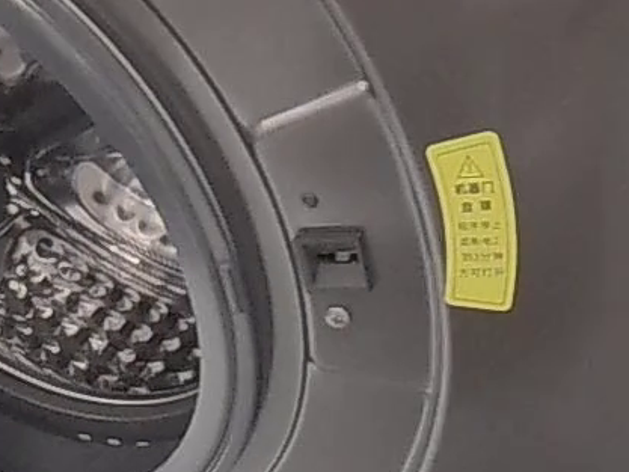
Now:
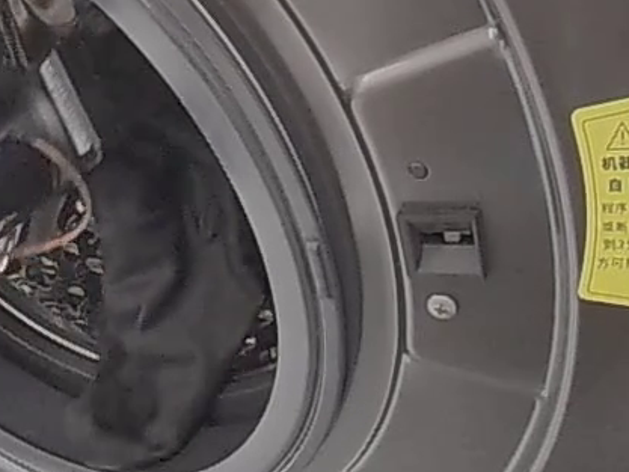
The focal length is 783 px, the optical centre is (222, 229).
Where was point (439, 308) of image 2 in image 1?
[335, 319]
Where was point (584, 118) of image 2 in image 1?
[437, 152]
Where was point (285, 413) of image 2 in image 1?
[209, 423]
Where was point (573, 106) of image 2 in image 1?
[428, 142]
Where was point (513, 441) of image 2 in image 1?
[407, 438]
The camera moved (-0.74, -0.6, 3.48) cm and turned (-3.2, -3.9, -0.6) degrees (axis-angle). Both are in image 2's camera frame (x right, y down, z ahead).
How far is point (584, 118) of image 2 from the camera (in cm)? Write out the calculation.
Same point in image 1: (437, 152)
Lens distortion: too large to triangulate
Depth by eye ≈ 15.4 cm
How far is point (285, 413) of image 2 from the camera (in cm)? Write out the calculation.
Same point in image 1: (209, 423)
Lens distortion: small
Corrected for the turn = (209, 423) rotated by (3.2, 3.9, 0.6) degrees = (260, 377)
Disparity in y = 377 − 413 = -36 px
Pixels from centre = 377 − 229 = 148 px
Depth = (focal length × move down − pixels from centre × move ahead) ÷ disparity = (783 × (-0.6) − 148 × 3.48) ÷ (-36) = (-469.8 − 515.04) ÷ (-36) = -984.84 ÷ (-36) = 27.4 cm
